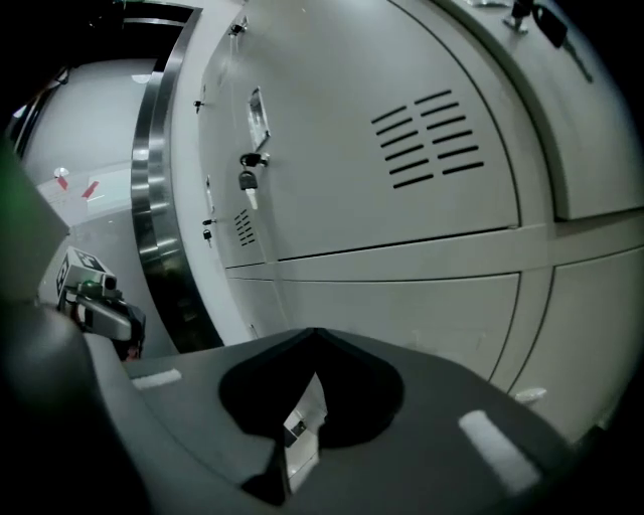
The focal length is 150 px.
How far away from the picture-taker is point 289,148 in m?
0.153

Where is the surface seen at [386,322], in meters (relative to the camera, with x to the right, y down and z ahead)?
(0.066, 0.068, 0.140)

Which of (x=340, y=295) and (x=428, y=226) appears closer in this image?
(x=428, y=226)

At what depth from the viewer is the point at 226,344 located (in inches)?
16.34

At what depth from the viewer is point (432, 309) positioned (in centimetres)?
10.9

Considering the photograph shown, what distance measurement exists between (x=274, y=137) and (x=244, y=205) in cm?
13.3

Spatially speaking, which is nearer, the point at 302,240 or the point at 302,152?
the point at 302,152

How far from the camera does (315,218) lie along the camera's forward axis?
0.520 ft

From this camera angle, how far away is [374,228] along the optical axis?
4.85 inches

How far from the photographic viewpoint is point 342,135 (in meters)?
0.113

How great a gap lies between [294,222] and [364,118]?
0.130 m

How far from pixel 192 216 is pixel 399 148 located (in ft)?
1.837

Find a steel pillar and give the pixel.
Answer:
[160, 202]

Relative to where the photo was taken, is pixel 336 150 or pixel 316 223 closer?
pixel 336 150

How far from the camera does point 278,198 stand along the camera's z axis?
0.613 feet

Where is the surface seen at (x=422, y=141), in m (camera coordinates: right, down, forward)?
(0.070, -0.080, 0.080)

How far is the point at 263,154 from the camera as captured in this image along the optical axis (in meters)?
0.181

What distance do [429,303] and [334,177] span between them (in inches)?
5.47
